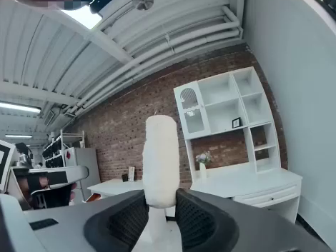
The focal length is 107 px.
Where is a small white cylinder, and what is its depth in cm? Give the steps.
Location: (161, 161)
Edges: (142, 162), (178, 162)
Size in pixels = 178 − 142 = 36 px
True size ≈ 3.6 cm
Depth = focal length × true size / size in pixels = 107 × 3.6 / 36 = 10.7 cm
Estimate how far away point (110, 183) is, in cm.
171.4
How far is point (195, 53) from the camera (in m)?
1.435
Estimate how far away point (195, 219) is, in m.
0.071
